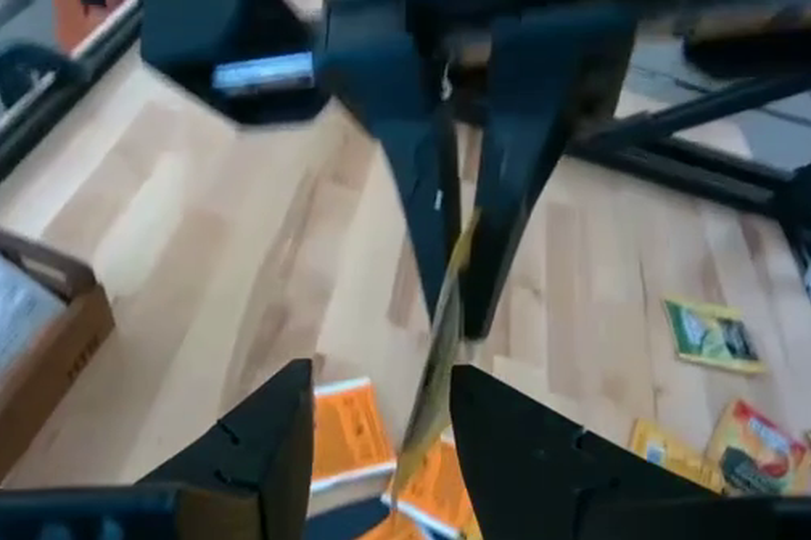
Q: Relative to the gripper, how far over to the left or right is the wooden tray @ (0, 346)?
A: left 20.4 cm
Q: What advance is still needed to bring the fingertips level with the wooden tray @ (0, 346)?
A: 16.8 cm
